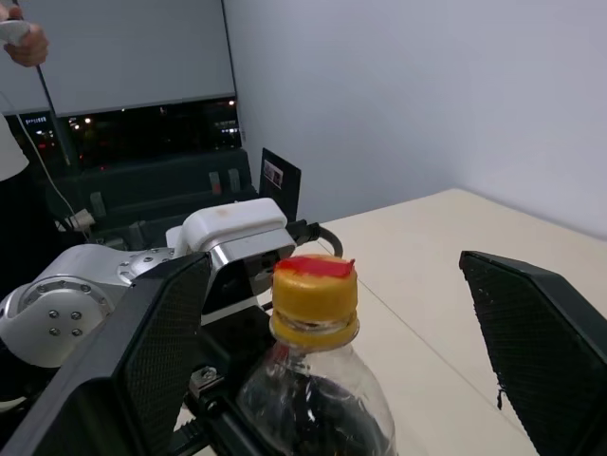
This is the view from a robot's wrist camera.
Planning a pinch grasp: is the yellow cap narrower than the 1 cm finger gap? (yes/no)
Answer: no
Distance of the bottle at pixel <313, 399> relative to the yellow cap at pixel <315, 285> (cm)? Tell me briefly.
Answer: My estimate is 4.1 cm.
